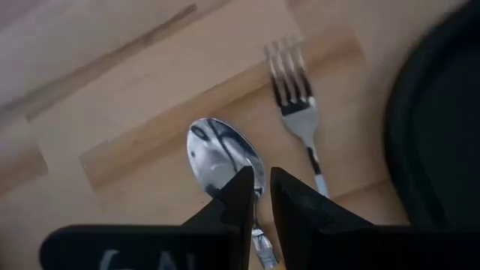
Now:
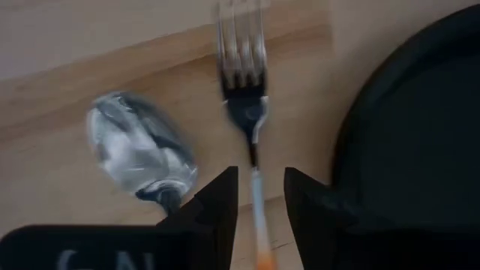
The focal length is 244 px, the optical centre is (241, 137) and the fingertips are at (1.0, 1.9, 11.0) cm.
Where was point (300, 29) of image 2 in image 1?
[334, 49]
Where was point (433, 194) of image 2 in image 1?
out of view
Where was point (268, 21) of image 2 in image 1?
[305, 49]
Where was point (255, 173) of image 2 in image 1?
[316, 173]
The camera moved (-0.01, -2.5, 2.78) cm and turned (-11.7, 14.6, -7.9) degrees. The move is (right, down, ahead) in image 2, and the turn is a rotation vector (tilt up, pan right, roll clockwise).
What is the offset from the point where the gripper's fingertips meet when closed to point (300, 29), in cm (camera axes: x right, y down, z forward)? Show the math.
Same point in image 1: (334, 49)
Lens distortion: small
Corrected for the turn = (334, 49) rotated by (11.7, -14.6, 7.9) degrees = (288, 6)
Parallax in y = 6 - 29 = -23 px
Pixels from centre = 6 - 137 = -131 px
Depth = (focal length × move down - pixels from centre × move ahead) / parallax = (244 × (-2.5) - (-131) × 2.78) / (-23) = (-610 - (-364.18)) / (-23) = -245.82 / (-23) = 10.7 cm
Right of the camera = (x - centre x) × depth / focal length = (300 - 241) × 10.7 / 244 = 2.6 cm
Down from the camera = (y - centre y) × depth / focal length = (29 - 137) × 10.7 / 244 = -4.7 cm
From the fingertips = (right, down, depth) - fingertips = (2.6, -4.7, 10.7) - (1.0, 1.9, 11.0) = (1.6, -6.6, -0.3) cm
Between the fingers? no
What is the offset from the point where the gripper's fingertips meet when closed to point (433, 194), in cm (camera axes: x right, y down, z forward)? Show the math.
Same point in image 1: out of view, so can't triangulate
Estimated depth ≈ 13.4 cm
Right of the camera ≈ 10.7 cm
Down from the camera ≈ 3.2 cm
From the fingertips = (right, down, depth) - fingertips = (10.7, 3.2, 13.4) - (1.0, 1.9, 11.0) = (9.7, 1.3, 2.4) cm
Between the fingers? no
